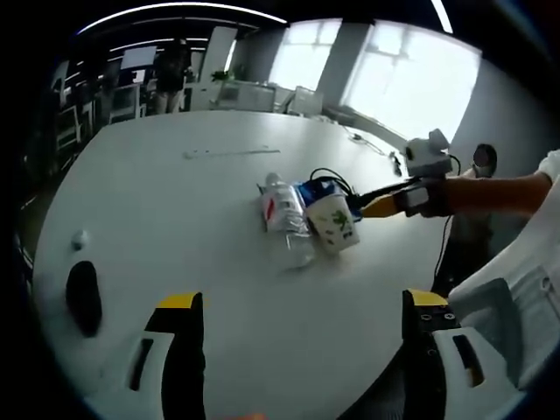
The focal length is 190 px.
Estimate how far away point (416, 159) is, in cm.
23.6
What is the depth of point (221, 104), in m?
1.860
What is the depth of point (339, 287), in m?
0.252
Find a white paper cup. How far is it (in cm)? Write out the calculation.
Position in the image: (329, 213)
Edges: (322, 198), (346, 246)
Size in pixels = sqrt((346 - 322)**2 + (246 - 198)**2) = 54 px
Actual size ~ 8.0 cm
Depth = focal length * actual size / size in pixels = 190 * 8.0 / 54 = 28.1 cm
